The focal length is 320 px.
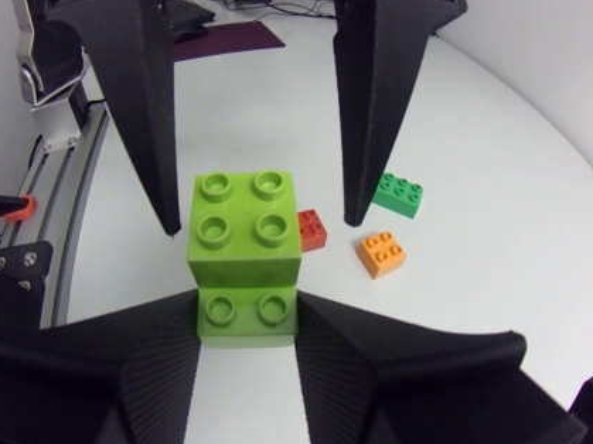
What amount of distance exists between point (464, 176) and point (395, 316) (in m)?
0.228

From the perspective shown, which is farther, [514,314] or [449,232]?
[449,232]

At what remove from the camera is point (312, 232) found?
27.8 centimetres

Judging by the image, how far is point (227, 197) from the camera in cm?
11.1

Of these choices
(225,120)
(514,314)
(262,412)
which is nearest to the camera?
(262,412)

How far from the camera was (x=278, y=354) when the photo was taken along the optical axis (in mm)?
227

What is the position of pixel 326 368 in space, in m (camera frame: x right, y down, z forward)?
(0.007, 0.033, 0.067)

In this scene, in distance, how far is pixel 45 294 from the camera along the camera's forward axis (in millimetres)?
195

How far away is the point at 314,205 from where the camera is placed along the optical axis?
327mm

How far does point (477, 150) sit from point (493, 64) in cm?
46.7

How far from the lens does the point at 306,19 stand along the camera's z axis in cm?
81.2

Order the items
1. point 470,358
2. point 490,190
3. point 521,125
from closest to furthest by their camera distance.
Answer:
1. point 470,358
2. point 490,190
3. point 521,125

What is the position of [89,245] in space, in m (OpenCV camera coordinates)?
(-0.204, 0.025, 0.273)

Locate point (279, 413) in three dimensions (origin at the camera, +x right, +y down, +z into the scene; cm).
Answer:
(-0.8, 13.5, 19.8)

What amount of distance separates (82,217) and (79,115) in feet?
0.467

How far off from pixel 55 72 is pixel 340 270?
1.263ft

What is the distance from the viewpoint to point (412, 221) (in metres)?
0.321

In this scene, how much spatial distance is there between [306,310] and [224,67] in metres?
0.574

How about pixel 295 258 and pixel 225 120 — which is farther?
pixel 225 120

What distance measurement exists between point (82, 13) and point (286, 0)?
1.200 meters

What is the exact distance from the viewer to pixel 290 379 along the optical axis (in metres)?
0.215

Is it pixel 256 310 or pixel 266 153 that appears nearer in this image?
pixel 256 310

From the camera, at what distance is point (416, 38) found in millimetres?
81
